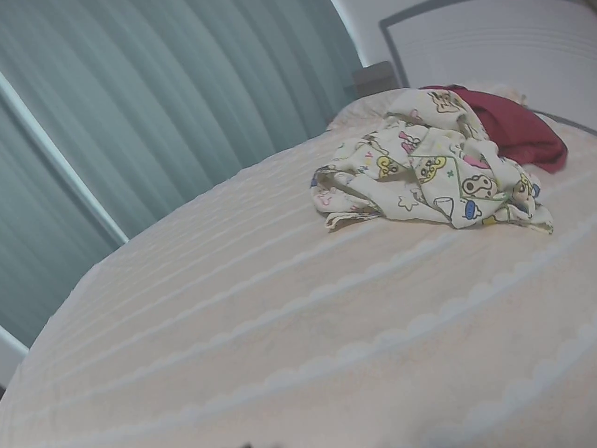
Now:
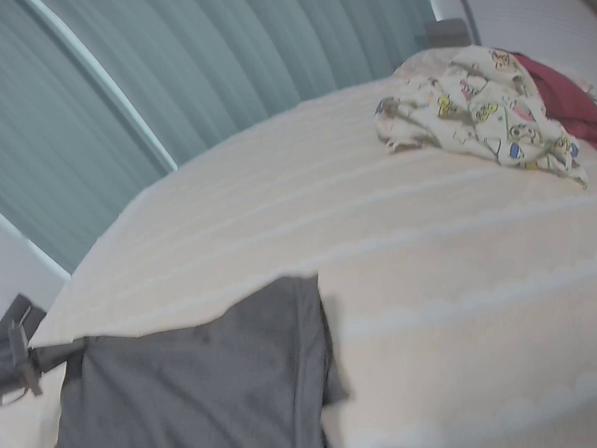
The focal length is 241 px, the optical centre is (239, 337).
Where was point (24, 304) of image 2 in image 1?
out of view
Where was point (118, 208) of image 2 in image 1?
[71, 281]
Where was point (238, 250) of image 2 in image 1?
[173, 367]
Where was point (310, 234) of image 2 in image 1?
[248, 352]
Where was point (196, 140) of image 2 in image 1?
[143, 210]
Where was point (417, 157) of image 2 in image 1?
[360, 233]
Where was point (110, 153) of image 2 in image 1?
[61, 226]
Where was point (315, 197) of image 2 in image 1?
[253, 296]
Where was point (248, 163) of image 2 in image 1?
[188, 243]
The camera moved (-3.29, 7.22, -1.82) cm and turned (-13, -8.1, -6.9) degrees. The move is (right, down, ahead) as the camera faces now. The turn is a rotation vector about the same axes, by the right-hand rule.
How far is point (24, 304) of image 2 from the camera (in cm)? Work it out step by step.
Same point in image 1: out of view, so can't triangulate
Estimated depth: about 167.1 cm
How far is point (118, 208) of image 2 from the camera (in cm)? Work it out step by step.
Same point in image 1: (71, 281)
Lens distortion: too large to triangulate
Estimated depth: about 155.5 cm
